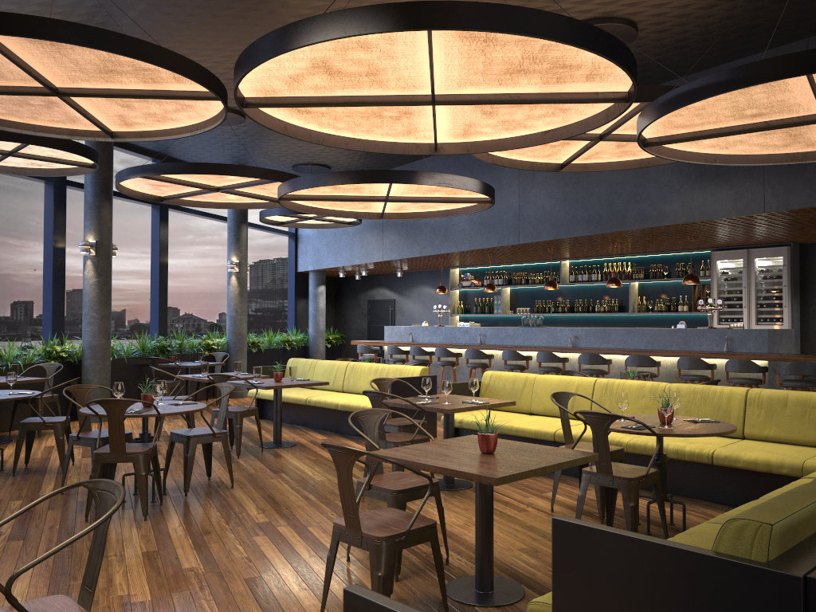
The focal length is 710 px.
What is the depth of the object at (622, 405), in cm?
517.8
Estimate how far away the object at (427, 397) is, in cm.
671.1
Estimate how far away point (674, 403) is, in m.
5.221
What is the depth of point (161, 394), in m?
6.120
